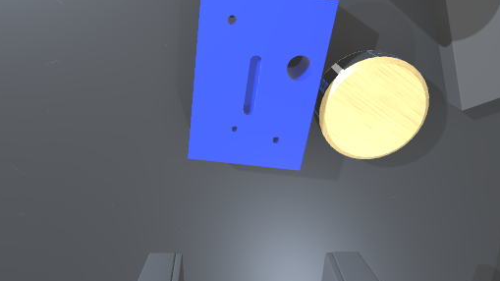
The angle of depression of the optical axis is 67°.
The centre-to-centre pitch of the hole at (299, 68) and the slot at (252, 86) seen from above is 36 mm.
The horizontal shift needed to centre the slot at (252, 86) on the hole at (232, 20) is 49 mm.
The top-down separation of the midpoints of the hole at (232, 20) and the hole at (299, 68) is 60 mm.
